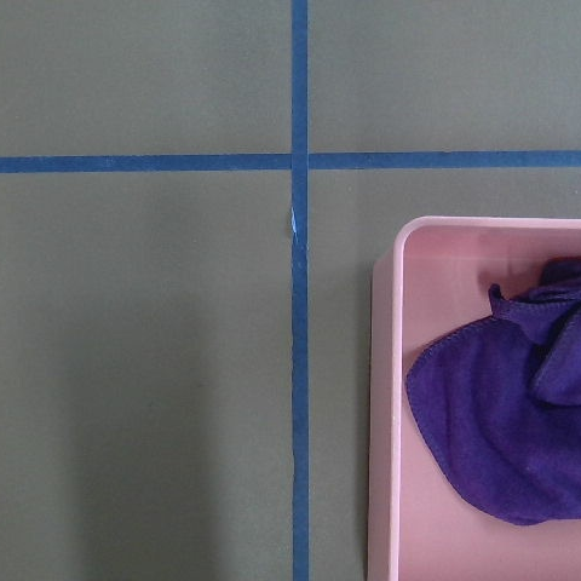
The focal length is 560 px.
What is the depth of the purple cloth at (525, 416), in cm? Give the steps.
True size ≈ 13.6 cm
Edge pixels: (525, 292), (525, 524)
Apparent size = 524 - 292 = 232 px
Distance = focal length * true size / apparent size = 560 * 13.6 / 232 = 32.8 cm
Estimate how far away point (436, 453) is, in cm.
33.5
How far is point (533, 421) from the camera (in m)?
0.323
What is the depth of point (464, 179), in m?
0.346
